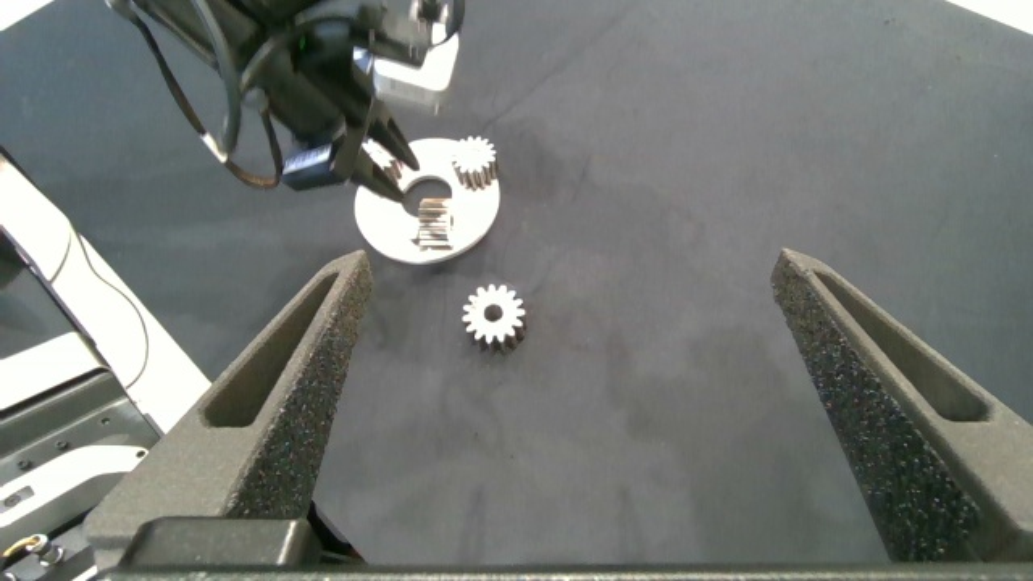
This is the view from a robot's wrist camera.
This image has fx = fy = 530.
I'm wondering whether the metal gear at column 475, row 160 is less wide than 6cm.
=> yes
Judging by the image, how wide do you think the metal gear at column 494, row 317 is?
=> roughly 5.1cm
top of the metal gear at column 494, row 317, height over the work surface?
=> It reaches 1.7cm.
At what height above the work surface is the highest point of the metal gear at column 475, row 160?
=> Its top is 4.0cm up.
